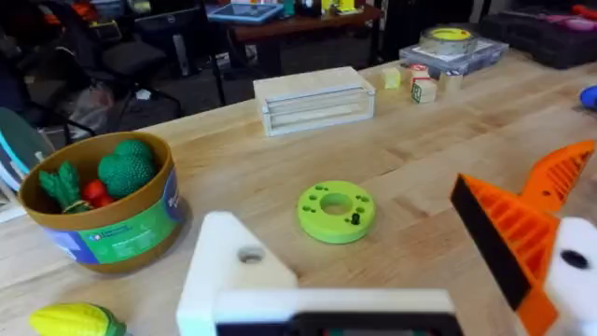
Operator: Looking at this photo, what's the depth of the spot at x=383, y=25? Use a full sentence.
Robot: The range from the camera to the spot at x=383, y=25 is 272.2 cm.
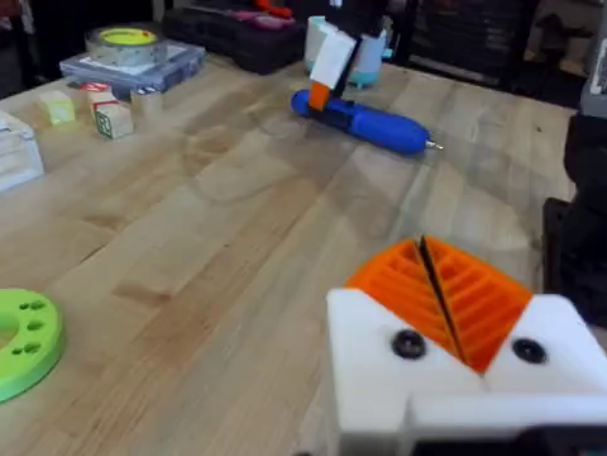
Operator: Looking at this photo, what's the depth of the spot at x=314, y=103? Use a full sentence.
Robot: The range from the camera to the spot at x=314, y=103 is 62.0 cm.
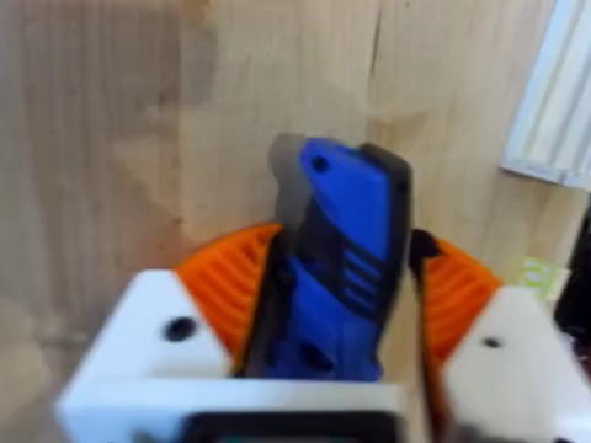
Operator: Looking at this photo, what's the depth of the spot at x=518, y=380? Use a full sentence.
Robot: The range from the camera to the spot at x=518, y=380 is 10.8 cm.
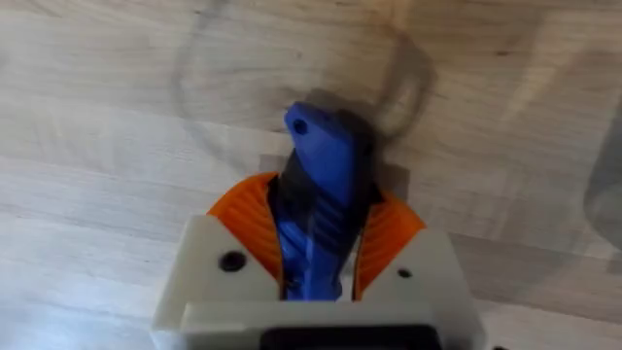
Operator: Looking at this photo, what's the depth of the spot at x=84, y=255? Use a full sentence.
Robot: The range from the camera to the spot at x=84, y=255 is 25.8 cm.
